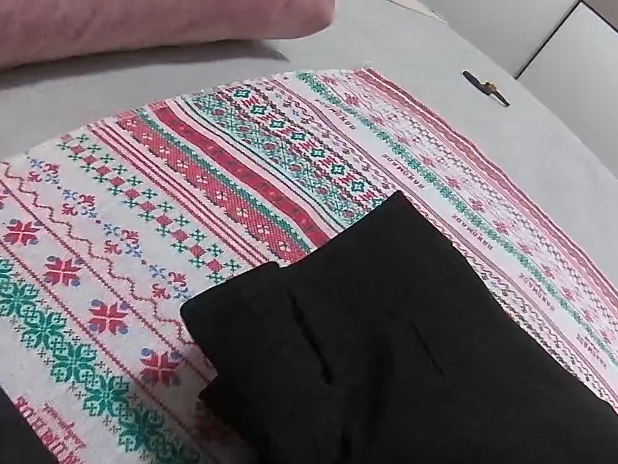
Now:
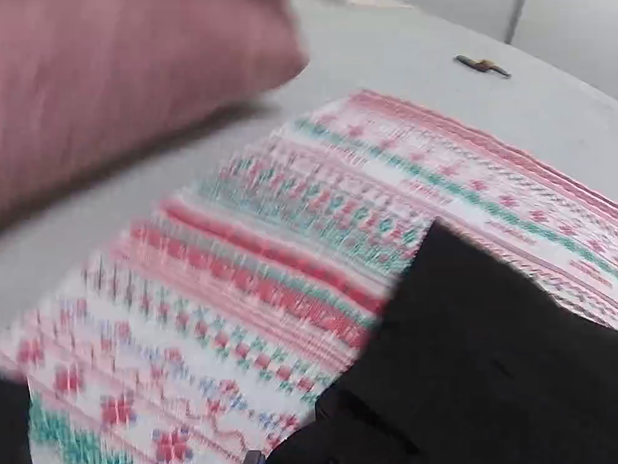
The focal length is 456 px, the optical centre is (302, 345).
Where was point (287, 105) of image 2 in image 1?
[292, 59]
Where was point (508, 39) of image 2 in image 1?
[517, 75]
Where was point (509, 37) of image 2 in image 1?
[519, 74]
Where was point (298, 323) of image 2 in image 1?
[255, 244]
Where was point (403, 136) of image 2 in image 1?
[395, 119]
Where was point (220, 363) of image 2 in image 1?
[173, 256]
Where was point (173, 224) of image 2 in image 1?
[159, 124]
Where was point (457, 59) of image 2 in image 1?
[463, 74]
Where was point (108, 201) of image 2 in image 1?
[104, 88]
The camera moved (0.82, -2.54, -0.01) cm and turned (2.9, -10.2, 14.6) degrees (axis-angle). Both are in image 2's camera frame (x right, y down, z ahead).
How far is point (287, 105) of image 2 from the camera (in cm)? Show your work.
Match in image 1: (292, 59)
Lens distortion: too large to triangulate
Estimated depth ≈ 39.0 cm
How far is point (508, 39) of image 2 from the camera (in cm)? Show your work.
Match in image 1: (517, 75)
Lens distortion: too large to triangulate
Estimated depth ≈ 151.1 cm
